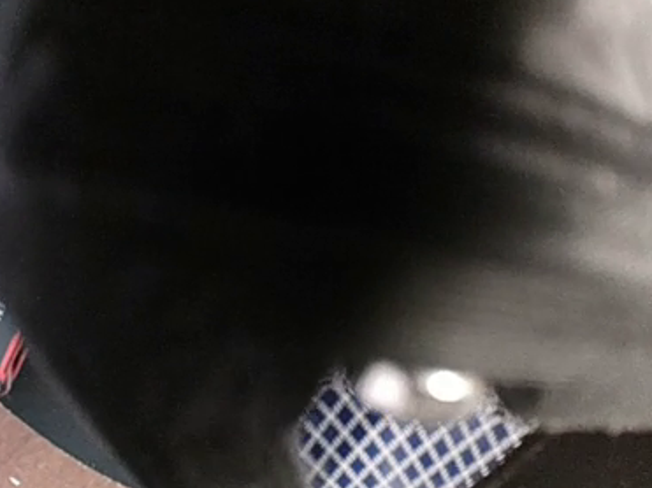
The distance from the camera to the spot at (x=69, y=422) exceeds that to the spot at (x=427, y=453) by 11.1 cm.
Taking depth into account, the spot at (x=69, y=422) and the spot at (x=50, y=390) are 1.3 cm apart.
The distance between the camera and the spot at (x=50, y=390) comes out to 18.8 cm.
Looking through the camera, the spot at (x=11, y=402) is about 19.0 cm away.
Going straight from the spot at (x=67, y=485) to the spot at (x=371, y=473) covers 16.5 cm.
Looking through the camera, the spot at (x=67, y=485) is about 19.6 cm away.
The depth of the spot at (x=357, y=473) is 8.1 cm.
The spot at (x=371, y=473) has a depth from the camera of 8.0 cm.
